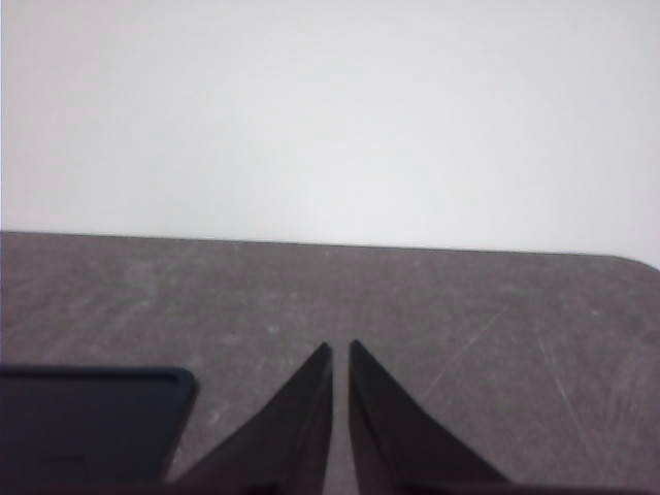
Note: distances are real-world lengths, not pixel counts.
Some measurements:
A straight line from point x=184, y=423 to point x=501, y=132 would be 22.4 inches long.
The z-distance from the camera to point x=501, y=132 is 26.8 inches.
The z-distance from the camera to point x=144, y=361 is 16.6 inches.
